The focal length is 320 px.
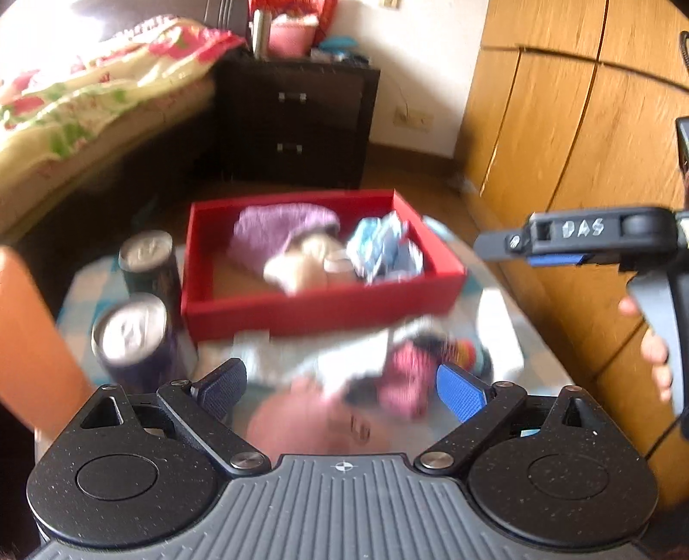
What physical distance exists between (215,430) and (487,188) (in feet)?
3.834

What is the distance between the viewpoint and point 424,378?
250mm

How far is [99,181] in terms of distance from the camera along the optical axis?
0.455m

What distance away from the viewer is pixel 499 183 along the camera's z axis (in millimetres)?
939

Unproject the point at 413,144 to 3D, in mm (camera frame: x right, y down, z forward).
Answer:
(315, -683, 1360)

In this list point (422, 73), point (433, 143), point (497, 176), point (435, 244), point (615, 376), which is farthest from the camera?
point (433, 143)

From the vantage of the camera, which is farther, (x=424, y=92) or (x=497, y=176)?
(x=424, y=92)

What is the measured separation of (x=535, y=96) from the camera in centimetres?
68.2

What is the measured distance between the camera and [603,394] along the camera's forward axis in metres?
0.443

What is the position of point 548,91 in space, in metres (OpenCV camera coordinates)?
(0.554, -0.546, 0.620)

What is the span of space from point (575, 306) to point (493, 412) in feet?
2.217

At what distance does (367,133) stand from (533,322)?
0.776m

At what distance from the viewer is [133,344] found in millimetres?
153

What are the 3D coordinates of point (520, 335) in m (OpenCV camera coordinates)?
(0.219, 0.054, 0.358)

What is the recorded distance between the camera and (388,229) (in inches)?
14.64

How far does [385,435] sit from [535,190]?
813 mm

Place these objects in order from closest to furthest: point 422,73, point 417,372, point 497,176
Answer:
point 417,372 < point 497,176 < point 422,73

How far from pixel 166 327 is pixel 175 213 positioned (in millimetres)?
929

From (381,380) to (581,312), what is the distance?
1.818 feet

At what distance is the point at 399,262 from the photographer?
37.5 cm

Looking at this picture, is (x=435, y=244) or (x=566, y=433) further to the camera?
(x=435, y=244)

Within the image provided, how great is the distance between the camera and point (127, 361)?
14.5 cm

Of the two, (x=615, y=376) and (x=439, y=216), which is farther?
(x=439, y=216)
